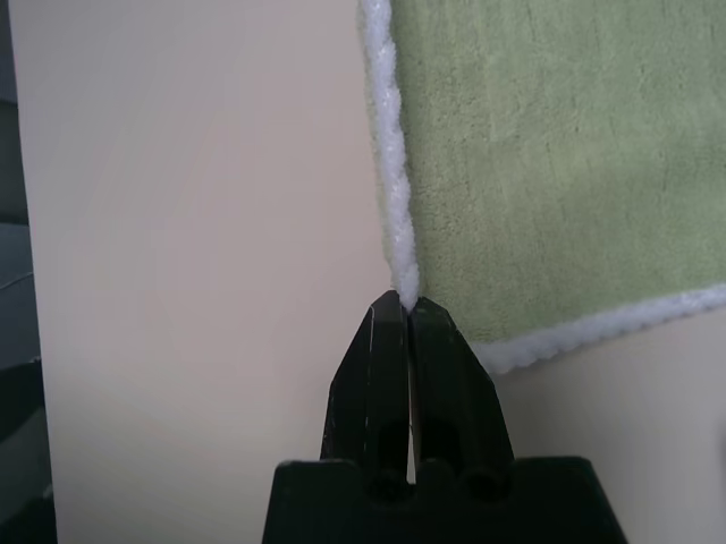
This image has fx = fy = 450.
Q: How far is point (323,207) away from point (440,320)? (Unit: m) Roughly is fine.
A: About 0.09 m.
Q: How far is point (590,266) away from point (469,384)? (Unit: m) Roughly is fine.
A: About 0.10 m.
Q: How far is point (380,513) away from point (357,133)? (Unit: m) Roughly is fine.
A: About 0.15 m.
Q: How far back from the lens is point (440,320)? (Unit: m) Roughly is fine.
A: 0.11 m, roughly.
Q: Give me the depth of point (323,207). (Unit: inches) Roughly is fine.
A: Estimated at 7 in.
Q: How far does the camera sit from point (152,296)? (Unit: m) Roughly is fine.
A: Somewhere near 0.19 m.
